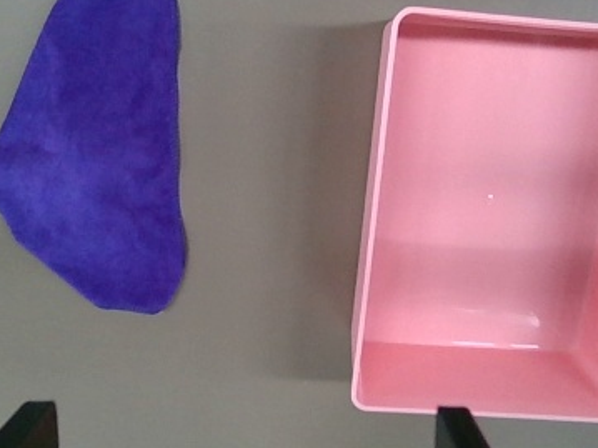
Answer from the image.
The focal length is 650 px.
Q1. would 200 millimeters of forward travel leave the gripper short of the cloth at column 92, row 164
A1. Yes.

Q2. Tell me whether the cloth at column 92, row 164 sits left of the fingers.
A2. Yes.

